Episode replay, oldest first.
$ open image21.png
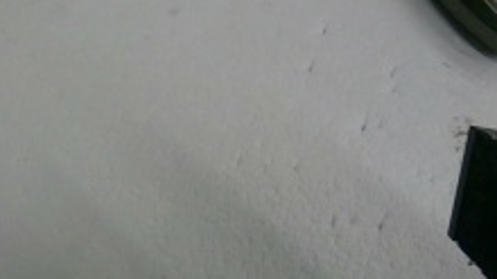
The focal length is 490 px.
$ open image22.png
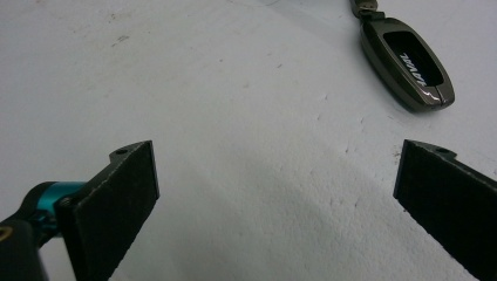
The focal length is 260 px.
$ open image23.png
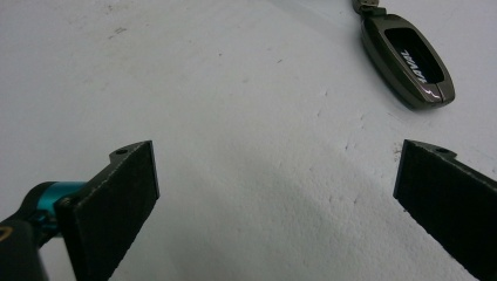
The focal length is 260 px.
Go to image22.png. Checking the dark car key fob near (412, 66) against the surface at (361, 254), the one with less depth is the surface at (361, 254).
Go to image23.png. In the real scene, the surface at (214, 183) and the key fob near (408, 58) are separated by 6.4 inches, point to point.
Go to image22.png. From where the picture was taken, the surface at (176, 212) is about 5.2 inches away.
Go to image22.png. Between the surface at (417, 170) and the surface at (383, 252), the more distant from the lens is the surface at (383, 252).
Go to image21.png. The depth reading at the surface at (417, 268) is 5.6 inches.
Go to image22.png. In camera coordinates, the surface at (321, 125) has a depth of 6.4 inches.
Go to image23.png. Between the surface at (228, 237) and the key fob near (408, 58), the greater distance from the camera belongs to the key fob near (408, 58).
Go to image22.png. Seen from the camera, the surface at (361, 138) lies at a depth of 6.2 inches.
